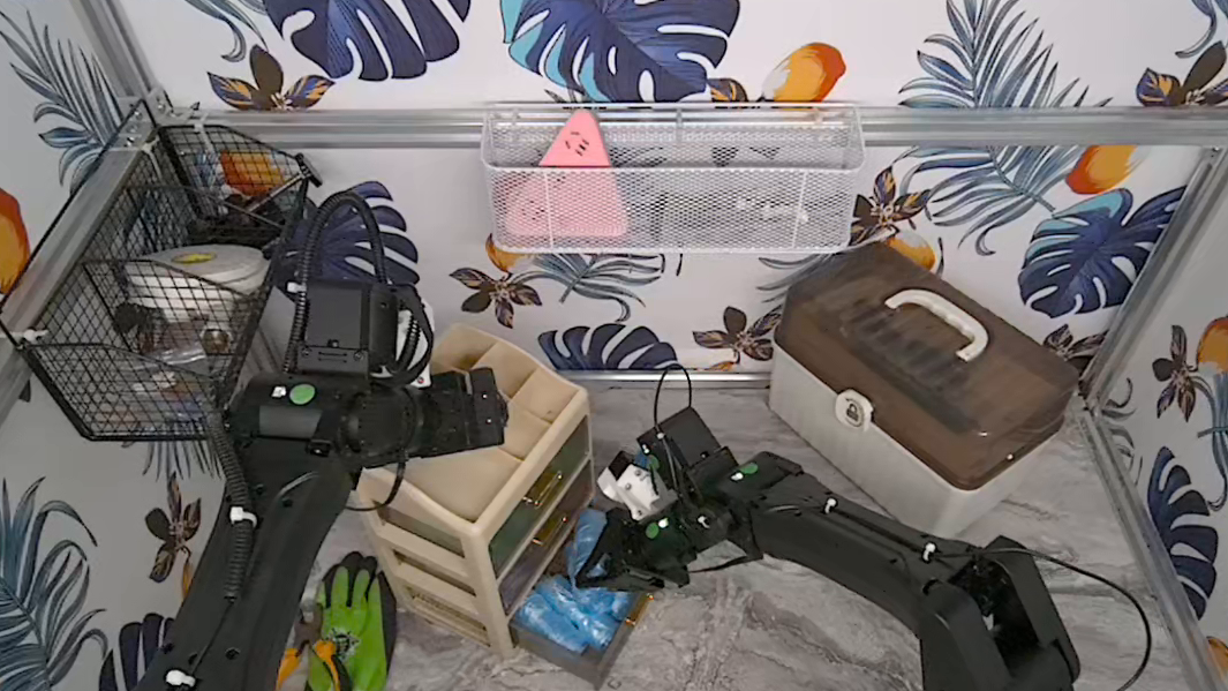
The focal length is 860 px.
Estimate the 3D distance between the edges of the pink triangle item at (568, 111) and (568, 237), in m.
0.13
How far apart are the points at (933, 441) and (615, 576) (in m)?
0.39
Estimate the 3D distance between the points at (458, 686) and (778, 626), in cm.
36.8
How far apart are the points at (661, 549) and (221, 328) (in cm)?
48.7
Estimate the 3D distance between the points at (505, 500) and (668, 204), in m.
0.40
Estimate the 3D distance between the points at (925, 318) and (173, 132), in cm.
86.7
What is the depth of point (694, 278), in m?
1.17
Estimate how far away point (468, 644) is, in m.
0.97
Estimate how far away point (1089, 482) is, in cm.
113.0
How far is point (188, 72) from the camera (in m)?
0.93
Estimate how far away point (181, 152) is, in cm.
95.7
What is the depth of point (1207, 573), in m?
1.03
